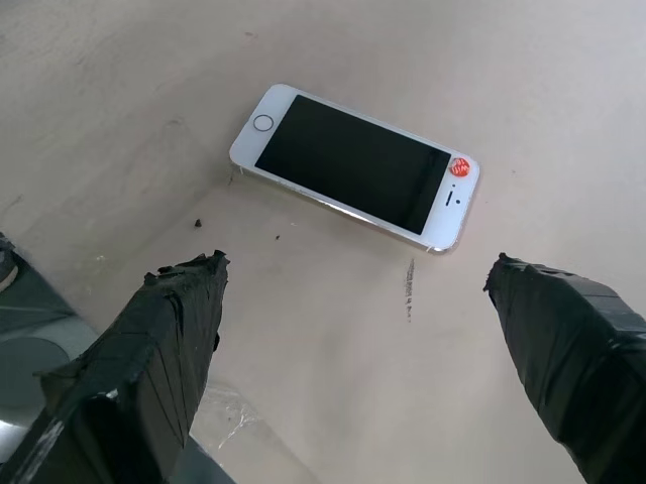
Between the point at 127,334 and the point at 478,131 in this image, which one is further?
the point at 478,131

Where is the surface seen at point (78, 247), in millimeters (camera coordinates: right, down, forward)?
(-112, 3, 184)

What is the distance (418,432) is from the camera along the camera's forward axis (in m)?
0.151

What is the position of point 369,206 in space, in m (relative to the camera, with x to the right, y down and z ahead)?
(0.025, -0.017, 0.190)

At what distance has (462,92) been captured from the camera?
22.1 cm

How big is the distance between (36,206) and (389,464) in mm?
197

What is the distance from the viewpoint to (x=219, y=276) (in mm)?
100

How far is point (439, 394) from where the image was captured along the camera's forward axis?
15.7cm

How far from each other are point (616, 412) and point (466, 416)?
10.1 centimetres

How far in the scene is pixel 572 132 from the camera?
0.215 meters

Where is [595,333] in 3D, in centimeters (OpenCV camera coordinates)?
(4.6, 1.5, 6.5)

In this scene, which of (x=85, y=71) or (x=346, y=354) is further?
(x=85, y=71)

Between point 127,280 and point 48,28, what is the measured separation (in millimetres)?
171

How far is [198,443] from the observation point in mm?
154

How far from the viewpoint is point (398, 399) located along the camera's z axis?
157mm

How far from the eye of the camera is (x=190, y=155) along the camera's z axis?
20.4cm

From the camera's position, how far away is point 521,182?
0.200 m

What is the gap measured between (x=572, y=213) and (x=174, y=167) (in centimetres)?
20.1

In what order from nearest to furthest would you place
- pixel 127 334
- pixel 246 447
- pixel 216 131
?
pixel 127 334 → pixel 246 447 → pixel 216 131

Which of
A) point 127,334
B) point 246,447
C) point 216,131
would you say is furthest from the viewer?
point 216,131

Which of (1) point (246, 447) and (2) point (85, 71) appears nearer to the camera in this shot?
(1) point (246, 447)

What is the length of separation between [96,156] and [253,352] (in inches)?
5.14
